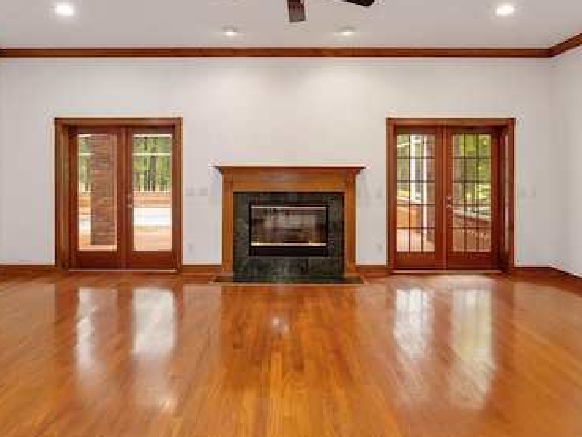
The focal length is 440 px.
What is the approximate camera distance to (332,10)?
4.37m

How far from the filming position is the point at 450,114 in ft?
19.5

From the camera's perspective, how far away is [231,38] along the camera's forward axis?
531 cm

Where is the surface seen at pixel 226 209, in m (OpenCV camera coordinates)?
(-0.88, -0.15, 5.94)

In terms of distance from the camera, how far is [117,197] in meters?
6.15

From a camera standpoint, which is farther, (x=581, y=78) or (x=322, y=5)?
(x=581, y=78)

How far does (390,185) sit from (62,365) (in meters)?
4.36

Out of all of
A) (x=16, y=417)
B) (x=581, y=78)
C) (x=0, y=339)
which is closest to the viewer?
(x=16, y=417)

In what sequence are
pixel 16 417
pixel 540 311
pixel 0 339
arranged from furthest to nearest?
pixel 540 311 > pixel 0 339 > pixel 16 417

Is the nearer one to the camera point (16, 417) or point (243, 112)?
point (16, 417)

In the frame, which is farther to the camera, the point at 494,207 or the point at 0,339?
the point at 494,207

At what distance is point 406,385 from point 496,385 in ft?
1.87

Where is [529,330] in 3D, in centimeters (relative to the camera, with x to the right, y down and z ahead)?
(206, 95, 392)

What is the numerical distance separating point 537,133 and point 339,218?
2975mm

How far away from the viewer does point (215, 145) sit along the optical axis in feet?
19.5

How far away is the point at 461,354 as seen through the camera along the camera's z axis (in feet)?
11.1

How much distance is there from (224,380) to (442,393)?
1.35 meters

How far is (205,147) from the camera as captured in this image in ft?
19.5

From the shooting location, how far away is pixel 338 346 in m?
3.53

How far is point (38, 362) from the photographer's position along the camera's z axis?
3.19 m

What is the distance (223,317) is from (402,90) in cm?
386

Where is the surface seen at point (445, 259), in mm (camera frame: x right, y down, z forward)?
(2188, 552, 6310)

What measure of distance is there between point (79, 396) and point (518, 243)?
560 centimetres
